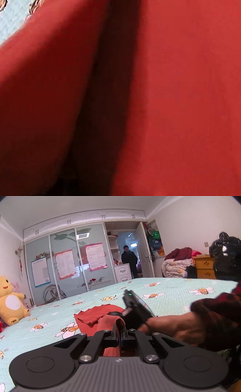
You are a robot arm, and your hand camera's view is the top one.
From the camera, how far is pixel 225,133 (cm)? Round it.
about 11 cm
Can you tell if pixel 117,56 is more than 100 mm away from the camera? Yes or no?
yes
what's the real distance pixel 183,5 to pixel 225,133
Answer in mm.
about 79 mm
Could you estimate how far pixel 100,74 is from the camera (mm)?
about 180 mm
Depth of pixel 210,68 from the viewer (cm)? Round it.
about 12 cm
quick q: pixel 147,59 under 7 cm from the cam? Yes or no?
no
